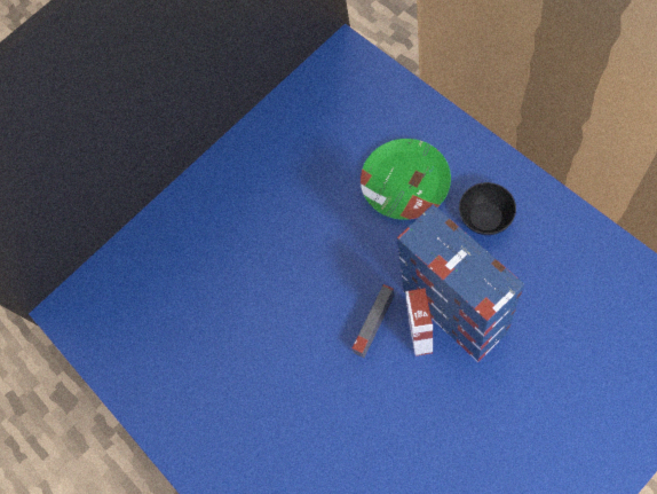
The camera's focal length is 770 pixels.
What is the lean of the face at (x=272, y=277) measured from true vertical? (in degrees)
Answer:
90
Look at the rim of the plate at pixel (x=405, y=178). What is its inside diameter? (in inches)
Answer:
6.1
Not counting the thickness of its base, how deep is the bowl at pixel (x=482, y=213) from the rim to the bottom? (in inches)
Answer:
1.4
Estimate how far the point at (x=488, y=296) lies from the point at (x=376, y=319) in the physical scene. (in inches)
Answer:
10.4
